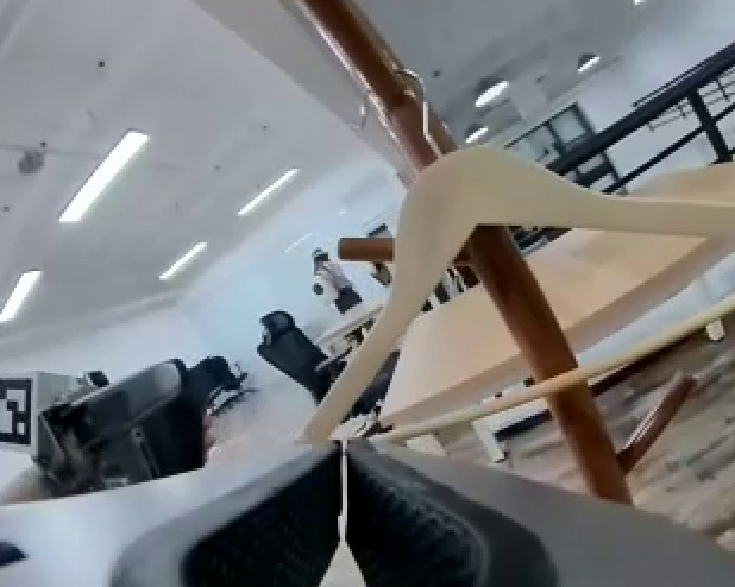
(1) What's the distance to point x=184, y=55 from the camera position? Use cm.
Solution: It's 250.4 cm away.
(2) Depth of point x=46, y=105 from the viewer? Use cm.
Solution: Approximately 200.5 cm.
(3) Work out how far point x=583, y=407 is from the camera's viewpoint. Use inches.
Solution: I'd estimate 9.0 in.
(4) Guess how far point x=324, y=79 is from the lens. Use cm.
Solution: Close to 187.2 cm.
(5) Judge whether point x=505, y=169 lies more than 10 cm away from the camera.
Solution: yes
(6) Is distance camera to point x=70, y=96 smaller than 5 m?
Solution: yes
